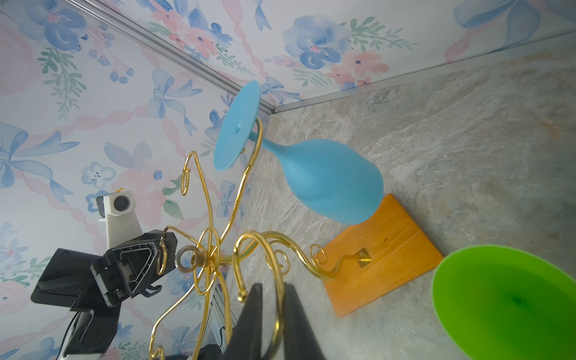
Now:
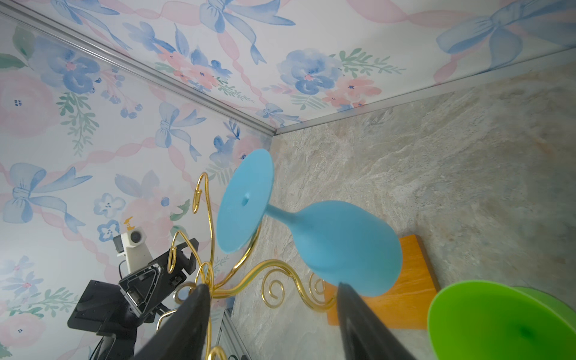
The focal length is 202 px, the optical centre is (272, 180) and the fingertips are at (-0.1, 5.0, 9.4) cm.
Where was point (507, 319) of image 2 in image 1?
[501, 287]
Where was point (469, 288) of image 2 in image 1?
[476, 253]
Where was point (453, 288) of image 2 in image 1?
[461, 253]
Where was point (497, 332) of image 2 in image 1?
[492, 300]
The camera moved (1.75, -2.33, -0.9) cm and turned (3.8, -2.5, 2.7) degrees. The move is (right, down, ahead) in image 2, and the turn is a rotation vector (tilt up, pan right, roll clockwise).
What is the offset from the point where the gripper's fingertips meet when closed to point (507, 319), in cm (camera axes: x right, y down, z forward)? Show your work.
Same point in image 1: (501, 287)
Lens distortion: small
Without the rotation = (501, 287) rotated by (-3.8, 2.5, -2.7) degrees = (537, 299)
Shift in x = 537 − 507 = 30 px
Pixels from centre = 537 − 272 = 265 px
Depth = (focal length × move right − pixels from centre × move ahead) / shift = (202 × 1.75 − 265 × (-0.9)) / 30 = (353.5 − (-238.5)) / 30 = 592 / 30 = 19.7 cm
Right of the camera ≈ 23.0 cm
Down from the camera ≈ 12.7 cm
From the fingertips = (right, down, depth) − fingertips = (23.0, 12.7, 19.7) − (-0.1, 5.0, 9.4) = (23.1, 7.7, 10.3) cm
Between the fingers? no
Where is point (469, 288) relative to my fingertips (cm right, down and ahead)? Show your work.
Same point in image 1: (476, 253)
Lens distortion: small
Without the rotation = (476, 253) rotated by (-3.8, 2.5, -2.7) degrees = (504, 262)
Shift in x = 504 − 469 = 35 px
Pixels from centre = 504 − 272 = 232 px
Depth = (focal length × move right − pixels from centre × move ahead) / shift = (202 × 1.75 − 232 × (-0.9)) / 35 = (353.5 − (-208.8)) / 35 = 562.3 / 35 = 16.1 cm
Right of the camera ≈ 15.8 cm
Down from the camera ≈ 8.1 cm
From the fingertips = (right, down, depth) − fingertips = (15.8, 8.1, 16.1) − (-0.1, 5.0, 9.4) = (15.9, 3.1, 6.7) cm
Between the fingers? no
